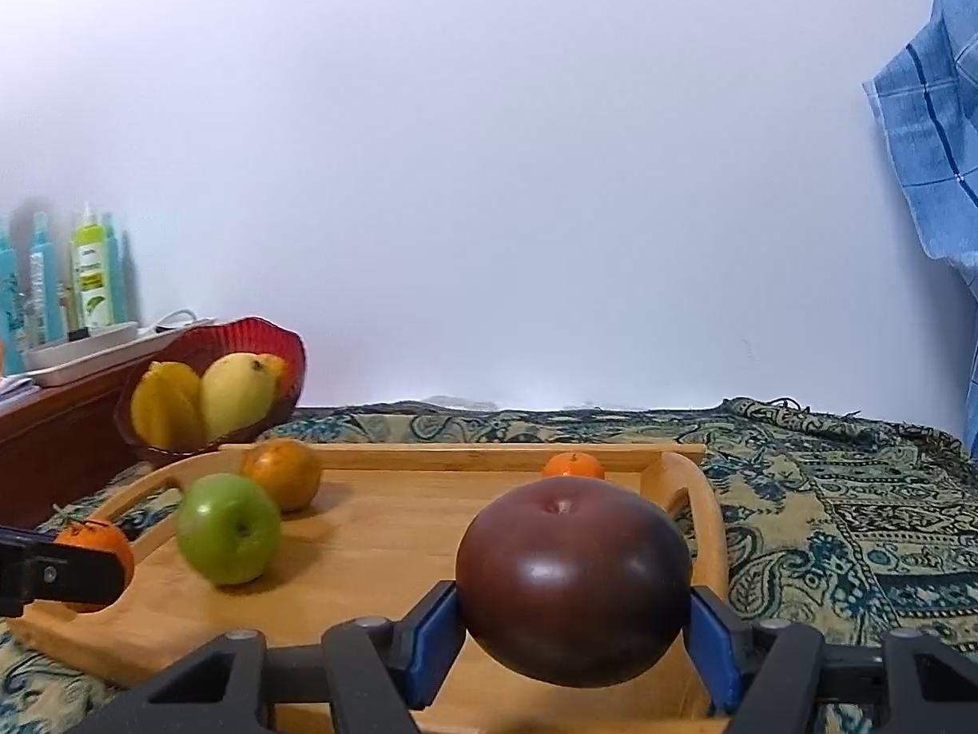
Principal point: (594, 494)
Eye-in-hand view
(1) Assuming the axes x right, y down, z forward, what is the location of the green apple in cm relative to the camera?
Solution: -17.0, 3.5, 25.6
